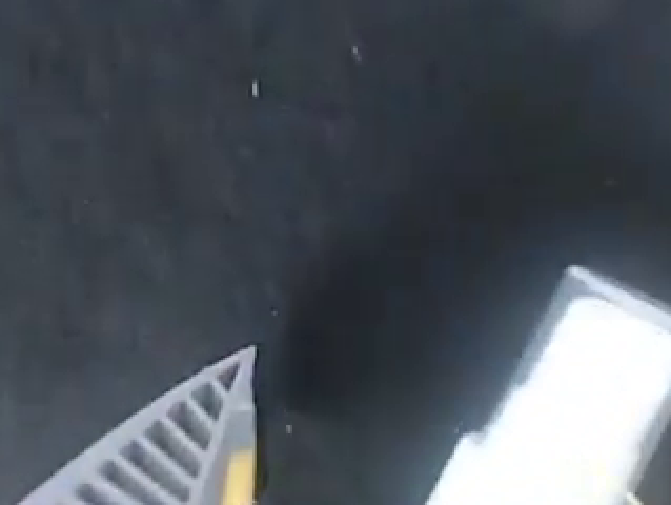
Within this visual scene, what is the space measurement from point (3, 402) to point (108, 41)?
5.5cm

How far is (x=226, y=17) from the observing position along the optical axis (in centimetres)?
12.8

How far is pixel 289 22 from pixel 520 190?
0.124 ft

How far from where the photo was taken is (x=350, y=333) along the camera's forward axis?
0.13 metres

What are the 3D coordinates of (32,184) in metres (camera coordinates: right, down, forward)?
(-0.043, -0.010, 0.137)

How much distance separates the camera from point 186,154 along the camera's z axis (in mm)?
132

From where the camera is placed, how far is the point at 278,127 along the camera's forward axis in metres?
0.13

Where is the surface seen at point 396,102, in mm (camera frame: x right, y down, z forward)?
(8, -20, 126)

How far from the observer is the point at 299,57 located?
12.7 cm

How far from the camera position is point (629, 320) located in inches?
4.44

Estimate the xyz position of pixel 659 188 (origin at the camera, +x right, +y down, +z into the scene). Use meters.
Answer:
(0.041, -0.008, 0.121)

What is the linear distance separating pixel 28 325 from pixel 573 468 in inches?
3.10

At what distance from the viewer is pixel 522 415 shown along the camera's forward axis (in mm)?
117

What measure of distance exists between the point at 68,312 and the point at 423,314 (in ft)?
0.17

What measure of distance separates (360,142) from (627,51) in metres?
0.04

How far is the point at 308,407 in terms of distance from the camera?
134 millimetres

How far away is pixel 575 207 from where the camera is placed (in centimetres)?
12.3

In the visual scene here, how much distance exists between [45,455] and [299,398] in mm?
40
